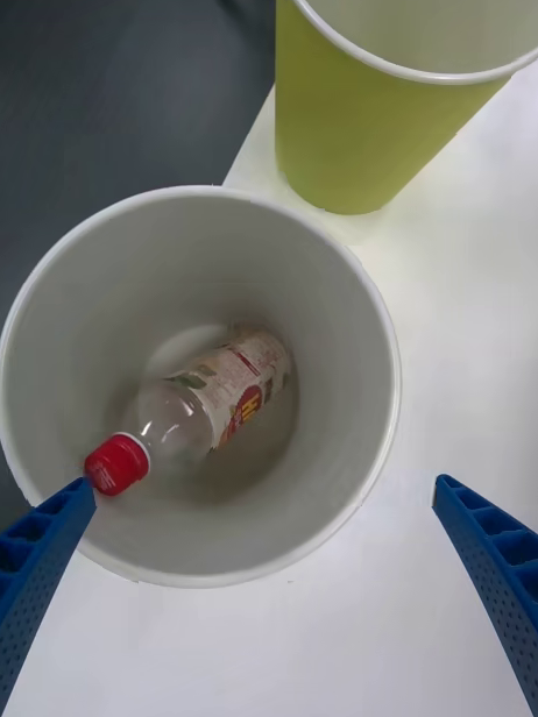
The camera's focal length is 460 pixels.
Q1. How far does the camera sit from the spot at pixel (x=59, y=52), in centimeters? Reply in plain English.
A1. From the lens, the spot at pixel (x=59, y=52) is about 128.8 cm away.

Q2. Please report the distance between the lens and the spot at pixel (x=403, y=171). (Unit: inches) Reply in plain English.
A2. From where the picture was taken, the spot at pixel (x=403, y=171) is about 16.4 in away.

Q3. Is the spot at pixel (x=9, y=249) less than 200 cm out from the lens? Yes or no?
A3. yes

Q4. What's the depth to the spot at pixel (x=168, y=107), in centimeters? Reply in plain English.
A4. From the lens, the spot at pixel (x=168, y=107) is about 127.6 cm away.

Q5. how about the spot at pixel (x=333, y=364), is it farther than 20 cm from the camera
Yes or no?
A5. yes

